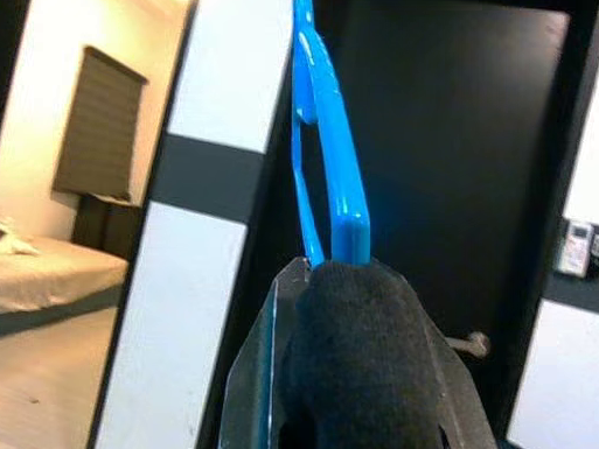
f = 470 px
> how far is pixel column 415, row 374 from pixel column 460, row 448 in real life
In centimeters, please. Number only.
1.4
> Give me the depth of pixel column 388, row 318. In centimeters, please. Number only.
6.9
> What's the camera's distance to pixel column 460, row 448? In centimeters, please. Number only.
6.8
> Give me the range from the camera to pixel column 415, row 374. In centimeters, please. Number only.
6.5
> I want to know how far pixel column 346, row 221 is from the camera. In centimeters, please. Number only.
7.9
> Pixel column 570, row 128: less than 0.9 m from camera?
No
